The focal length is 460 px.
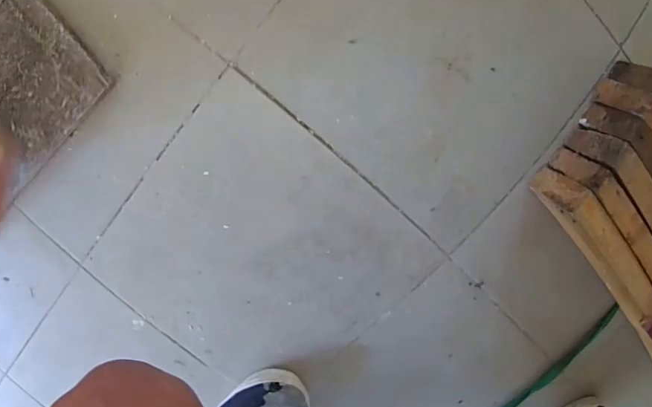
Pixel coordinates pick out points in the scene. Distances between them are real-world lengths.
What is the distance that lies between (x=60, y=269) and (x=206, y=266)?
0.629 ft

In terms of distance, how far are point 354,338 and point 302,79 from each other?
29.2 cm

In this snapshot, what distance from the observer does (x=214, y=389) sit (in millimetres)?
548

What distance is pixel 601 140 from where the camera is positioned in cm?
37.3

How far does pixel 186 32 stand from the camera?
1.312ft

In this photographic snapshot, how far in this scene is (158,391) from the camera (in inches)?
8.68

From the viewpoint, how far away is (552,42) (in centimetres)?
40.5

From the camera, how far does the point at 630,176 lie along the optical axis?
13.67 inches

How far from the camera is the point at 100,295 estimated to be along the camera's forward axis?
0.500m

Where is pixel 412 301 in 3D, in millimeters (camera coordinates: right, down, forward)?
(98, 108, 496)

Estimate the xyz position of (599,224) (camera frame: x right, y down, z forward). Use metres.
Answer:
(0.254, 0.023, 0.364)

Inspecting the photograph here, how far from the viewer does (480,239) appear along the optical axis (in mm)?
470

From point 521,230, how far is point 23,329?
650 millimetres

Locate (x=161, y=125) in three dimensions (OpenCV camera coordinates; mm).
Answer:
(-163, -78, 430)

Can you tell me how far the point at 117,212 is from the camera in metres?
0.461
